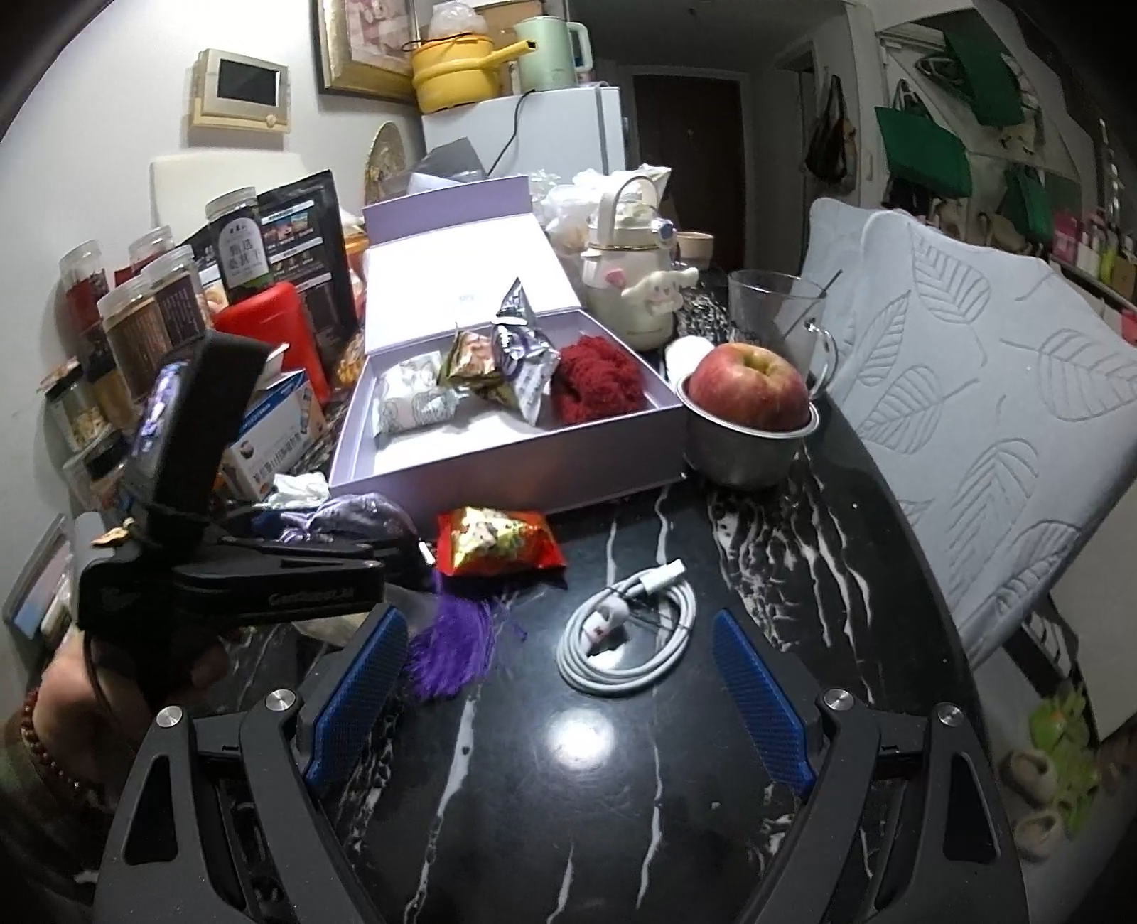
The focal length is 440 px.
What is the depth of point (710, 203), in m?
2.985
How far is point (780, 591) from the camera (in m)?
0.210
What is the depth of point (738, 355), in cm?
24.5
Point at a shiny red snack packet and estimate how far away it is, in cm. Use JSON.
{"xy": [480, 540], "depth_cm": 21.7}
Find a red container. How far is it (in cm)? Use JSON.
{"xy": [274, 315], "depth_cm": 34.1}
